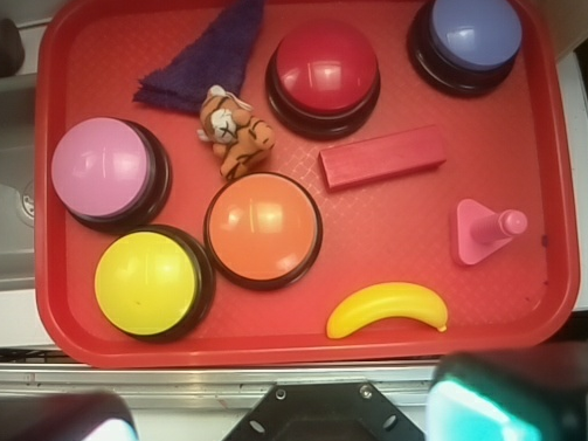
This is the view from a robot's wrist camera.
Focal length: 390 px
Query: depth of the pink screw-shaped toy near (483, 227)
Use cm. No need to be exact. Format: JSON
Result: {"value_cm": 26}
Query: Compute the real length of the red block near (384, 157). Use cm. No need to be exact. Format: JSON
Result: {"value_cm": 9}
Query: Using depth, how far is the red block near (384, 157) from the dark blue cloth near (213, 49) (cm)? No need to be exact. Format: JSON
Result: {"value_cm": 15}
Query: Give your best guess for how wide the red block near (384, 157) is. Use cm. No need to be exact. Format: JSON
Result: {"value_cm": 3}
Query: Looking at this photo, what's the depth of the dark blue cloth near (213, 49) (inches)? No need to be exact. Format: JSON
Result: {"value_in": 11}
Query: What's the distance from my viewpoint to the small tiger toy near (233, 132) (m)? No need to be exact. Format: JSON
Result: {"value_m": 0.26}
